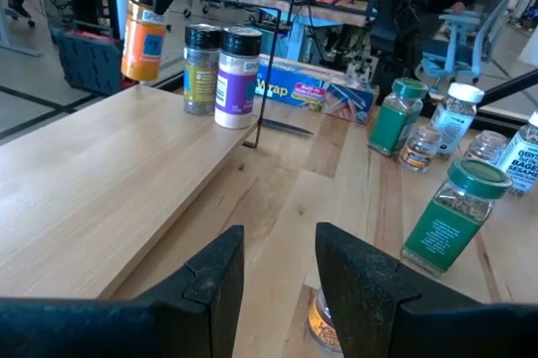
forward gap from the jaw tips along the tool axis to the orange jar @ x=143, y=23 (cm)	31.5
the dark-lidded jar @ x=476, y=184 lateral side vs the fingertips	right
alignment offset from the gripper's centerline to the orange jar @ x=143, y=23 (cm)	left: 13.1, then up: 10.2
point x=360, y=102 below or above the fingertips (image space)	above
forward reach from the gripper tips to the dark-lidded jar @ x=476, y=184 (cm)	13.9
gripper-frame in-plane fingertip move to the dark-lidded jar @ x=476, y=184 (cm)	right: 16.9, then down: 3.2
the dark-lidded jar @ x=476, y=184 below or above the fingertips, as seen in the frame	above
